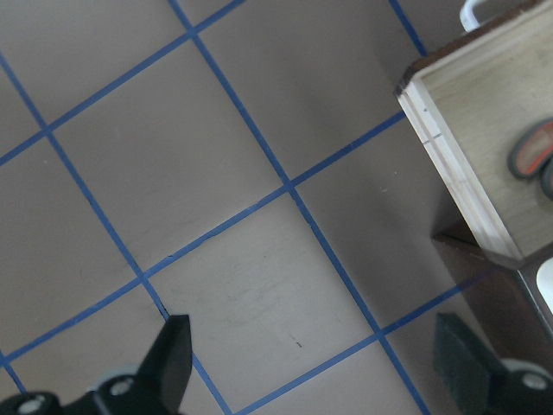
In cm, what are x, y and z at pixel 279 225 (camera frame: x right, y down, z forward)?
(-0.1, 2.5, 53.7)

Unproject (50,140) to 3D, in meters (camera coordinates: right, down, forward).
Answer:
(-0.313, -0.090, 0.543)

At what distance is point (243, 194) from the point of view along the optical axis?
1.765ft

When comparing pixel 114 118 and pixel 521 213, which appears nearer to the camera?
pixel 521 213

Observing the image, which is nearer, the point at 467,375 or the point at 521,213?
the point at 467,375

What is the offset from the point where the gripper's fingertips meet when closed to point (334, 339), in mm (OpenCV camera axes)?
(62, 121, 379)

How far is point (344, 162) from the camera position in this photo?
53.2 centimetres

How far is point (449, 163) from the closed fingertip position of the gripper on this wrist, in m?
0.321

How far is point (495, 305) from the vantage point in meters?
0.435

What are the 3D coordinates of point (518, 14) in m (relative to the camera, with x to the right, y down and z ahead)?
(0.222, -0.179, 0.370)

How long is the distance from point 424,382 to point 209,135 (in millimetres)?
441

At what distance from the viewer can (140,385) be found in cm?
10.3

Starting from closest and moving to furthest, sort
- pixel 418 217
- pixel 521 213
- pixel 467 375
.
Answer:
1. pixel 467 375
2. pixel 521 213
3. pixel 418 217

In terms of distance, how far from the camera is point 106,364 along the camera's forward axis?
1.798ft

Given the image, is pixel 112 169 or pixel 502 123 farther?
pixel 112 169

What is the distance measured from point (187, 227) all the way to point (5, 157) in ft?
0.880

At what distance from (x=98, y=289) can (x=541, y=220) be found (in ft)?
1.781

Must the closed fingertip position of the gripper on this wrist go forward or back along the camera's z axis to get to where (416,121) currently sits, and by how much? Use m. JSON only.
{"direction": "forward", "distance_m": 0.262}

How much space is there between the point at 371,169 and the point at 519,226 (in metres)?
0.190

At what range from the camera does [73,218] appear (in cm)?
54.7

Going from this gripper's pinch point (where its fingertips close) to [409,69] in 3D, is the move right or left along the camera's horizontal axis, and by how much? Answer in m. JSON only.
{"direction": "right", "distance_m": 0.112}

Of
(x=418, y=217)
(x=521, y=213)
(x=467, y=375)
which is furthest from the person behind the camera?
(x=418, y=217)

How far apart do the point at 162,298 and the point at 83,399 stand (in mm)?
460

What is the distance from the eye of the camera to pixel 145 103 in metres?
0.539

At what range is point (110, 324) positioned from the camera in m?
0.546

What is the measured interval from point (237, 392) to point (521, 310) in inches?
14.41

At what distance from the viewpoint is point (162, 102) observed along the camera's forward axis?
53.8 cm
